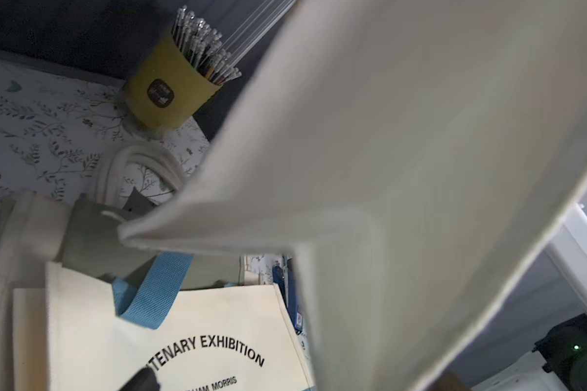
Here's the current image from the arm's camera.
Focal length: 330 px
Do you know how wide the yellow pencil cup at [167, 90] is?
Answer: 127 millimetres
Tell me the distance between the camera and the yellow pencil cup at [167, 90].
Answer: 521 millimetres
